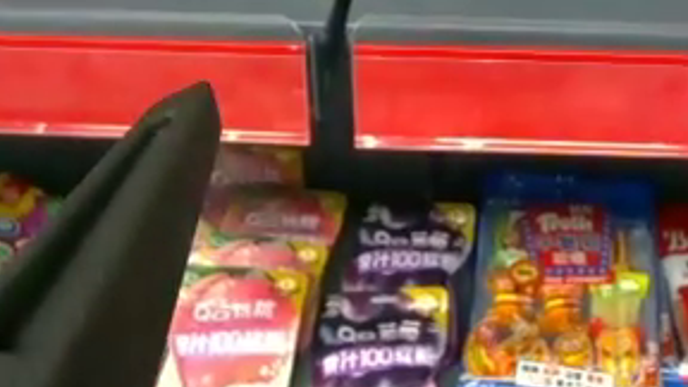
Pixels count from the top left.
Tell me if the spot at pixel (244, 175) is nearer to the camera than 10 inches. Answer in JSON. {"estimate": false}
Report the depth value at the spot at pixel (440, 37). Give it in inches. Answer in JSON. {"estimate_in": 11.6}
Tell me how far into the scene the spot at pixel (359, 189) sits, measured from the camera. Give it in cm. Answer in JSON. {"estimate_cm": 77.7}
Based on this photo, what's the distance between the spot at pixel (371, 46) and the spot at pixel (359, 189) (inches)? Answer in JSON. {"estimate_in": 18.9}
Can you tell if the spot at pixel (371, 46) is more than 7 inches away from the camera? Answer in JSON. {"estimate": true}
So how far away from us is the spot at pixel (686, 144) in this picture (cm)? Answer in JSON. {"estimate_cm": 28.2}
